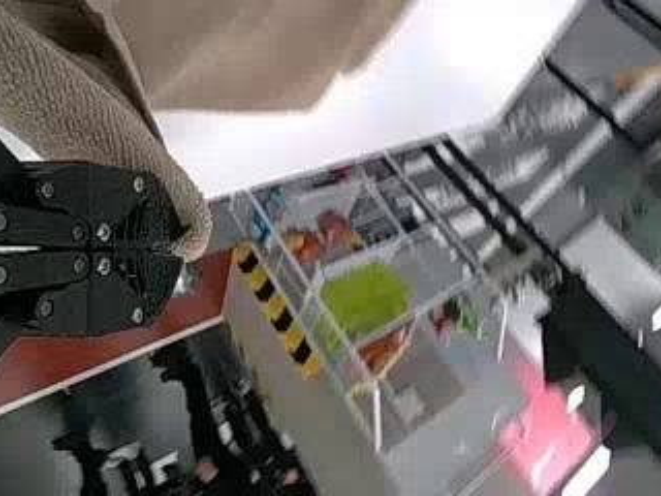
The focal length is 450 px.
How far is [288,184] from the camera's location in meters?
2.039

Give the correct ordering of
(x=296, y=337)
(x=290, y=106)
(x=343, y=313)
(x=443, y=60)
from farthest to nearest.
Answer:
(x=296, y=337) → (x=343, y=313) → (x=443, y=60) → (x=290, y=106)

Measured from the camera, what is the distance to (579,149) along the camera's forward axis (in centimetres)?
509.7

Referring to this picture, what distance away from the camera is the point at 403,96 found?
68.9 centimetres

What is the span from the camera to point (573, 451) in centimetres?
241.8

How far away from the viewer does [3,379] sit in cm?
223.2

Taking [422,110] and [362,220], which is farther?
[362,220]

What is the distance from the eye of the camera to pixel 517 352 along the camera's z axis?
2694 millimetres

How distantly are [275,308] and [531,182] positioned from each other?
3919 mm

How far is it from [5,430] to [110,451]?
1.506 meters

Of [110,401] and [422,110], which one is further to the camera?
[110,401]

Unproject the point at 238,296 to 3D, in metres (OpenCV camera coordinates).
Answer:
(-0.548, 0.289, 2.682)

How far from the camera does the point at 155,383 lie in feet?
11.344

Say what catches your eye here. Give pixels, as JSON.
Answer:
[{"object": "towel", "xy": [65, 102]}]

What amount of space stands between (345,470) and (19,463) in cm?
253.8

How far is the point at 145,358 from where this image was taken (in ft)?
9.757

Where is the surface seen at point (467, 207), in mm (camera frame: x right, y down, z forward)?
(1361, -400, 4436)

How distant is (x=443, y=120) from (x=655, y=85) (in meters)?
5.641
